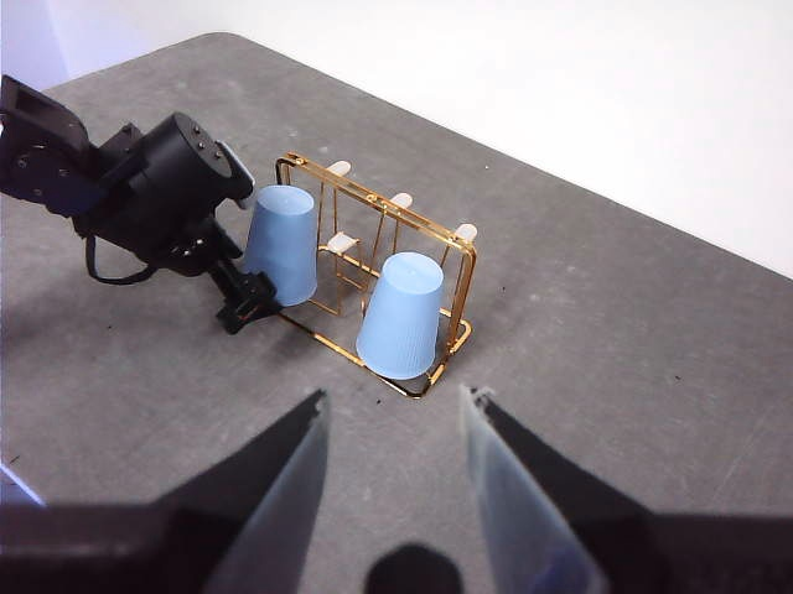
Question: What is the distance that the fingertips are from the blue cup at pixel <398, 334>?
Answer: 376 millimeters

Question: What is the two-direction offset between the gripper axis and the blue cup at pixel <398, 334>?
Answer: left by 6 millimeters, then down by 146 millimeters

